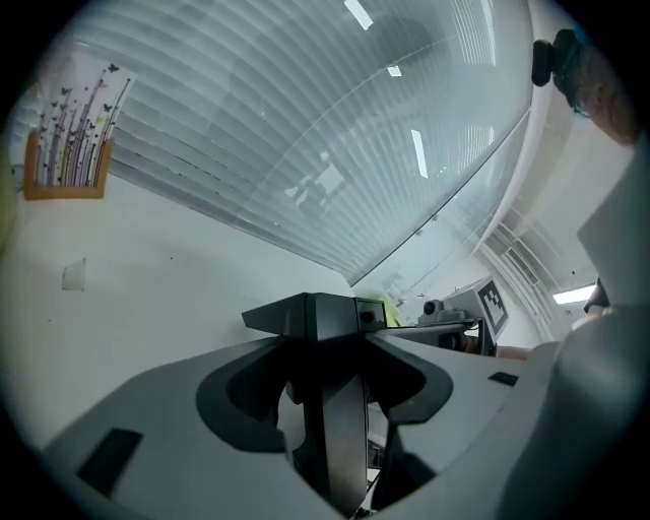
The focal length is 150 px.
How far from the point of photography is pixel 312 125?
0.203m

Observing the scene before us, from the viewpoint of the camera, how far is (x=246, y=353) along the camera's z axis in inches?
2.74

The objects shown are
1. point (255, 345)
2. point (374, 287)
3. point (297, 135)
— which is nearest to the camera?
point (255, 345)

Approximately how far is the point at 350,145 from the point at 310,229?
205mm

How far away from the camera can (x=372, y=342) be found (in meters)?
0.090

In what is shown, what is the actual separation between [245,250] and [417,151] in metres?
0.462

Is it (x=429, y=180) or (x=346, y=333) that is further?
(x=429, y=180)

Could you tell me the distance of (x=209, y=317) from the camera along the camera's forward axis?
0.134 metres

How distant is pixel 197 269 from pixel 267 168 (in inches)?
7.59

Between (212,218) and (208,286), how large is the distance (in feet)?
0.439

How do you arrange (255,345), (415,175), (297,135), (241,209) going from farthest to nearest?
(415,175) → (241,209) → (297,135) → (255,345)

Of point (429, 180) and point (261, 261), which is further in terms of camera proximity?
point (429, 180)

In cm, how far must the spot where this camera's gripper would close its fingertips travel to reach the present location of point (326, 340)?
2.1

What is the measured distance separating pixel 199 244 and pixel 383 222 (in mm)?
466

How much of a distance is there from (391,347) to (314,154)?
300 millimetres

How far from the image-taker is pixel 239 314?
16.6 cm

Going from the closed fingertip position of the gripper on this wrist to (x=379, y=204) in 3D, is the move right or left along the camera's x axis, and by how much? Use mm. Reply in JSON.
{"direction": "right", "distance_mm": 142}

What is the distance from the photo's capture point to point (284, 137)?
202mm

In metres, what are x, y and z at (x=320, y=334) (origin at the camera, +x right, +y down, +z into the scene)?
(-0.003, 0.045, 0.089)

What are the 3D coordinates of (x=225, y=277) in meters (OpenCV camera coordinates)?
(-0.130, 0.021, 0.181)

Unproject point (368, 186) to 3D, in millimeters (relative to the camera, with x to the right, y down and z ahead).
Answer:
(103, -182, 340)

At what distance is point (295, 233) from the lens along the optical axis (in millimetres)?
360

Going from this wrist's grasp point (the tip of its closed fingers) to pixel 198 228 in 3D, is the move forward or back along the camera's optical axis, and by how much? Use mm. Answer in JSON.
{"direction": "forward", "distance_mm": 75}

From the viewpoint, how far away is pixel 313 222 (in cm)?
36.1

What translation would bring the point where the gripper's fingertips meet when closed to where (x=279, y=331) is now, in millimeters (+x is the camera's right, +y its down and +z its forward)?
(-43, 1, 1)

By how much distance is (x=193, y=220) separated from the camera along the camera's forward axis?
0.600 ft

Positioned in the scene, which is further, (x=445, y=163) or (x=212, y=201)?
(x=445, y=163)
